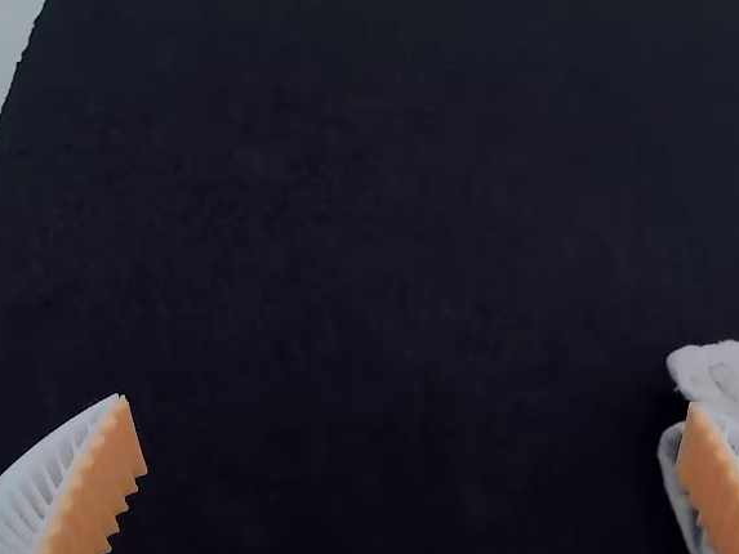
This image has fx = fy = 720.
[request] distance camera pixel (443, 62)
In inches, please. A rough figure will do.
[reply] 12 inches
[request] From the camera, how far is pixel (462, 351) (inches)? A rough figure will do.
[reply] 9 inches
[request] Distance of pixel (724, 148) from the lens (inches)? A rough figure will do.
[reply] 12 inches
